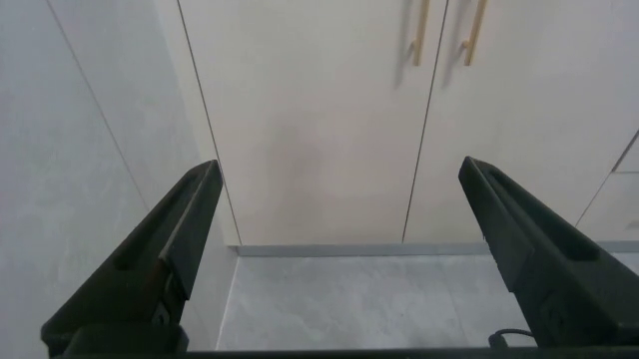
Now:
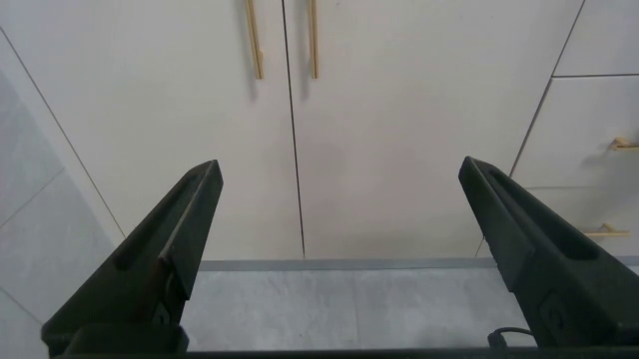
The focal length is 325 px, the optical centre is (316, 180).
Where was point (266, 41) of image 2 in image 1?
[425, 31]
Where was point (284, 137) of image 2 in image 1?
[415, 121]
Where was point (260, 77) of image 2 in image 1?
[416, 64]
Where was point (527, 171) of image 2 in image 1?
[626, 151]
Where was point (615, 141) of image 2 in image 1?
out of view
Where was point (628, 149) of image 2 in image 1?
out of view
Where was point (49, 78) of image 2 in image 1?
[212, 66]
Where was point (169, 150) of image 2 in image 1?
[305, 135]
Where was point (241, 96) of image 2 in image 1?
[388, 82]
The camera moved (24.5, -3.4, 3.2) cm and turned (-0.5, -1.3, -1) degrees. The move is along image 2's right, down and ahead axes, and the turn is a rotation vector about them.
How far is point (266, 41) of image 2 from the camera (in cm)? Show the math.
Same point in image 1: (425, 31)
Lens distortion: small
Without the rotation = (425, 31) rotated by (0.5, 1.3, 1) degrees = (436, 28)
Shift in x = 436 - 266 = 170 px
Pixels from centre = 436 - 316 = 120 px
Depth = (focal length * move right - pixels from centre * move ahead) / shift = (325 * 24.5 - 120 * 3.2) / 170 = (7962.5 - 384) / 170 = 7578.5 / 170 = 44.6 cm
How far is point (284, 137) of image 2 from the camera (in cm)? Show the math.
Same point in image 1: (415, 121)
Lens distortion: small
Without the rotation = (415, 121) rotated by (0.5, 1.3, 1) degrees = (424, 119)
Shift in x = 424 - 284 = 140 px
Pixels from centre = 424 - 316 = 108 px
Depth = (focal length * move right - pixels from centre * move ahead) / shift = (325 * 24.5 - 108 * 3.2) / 140 = (7962.5 - 345.6) / 140 = 7616.9 / 140 = 54.4 cm
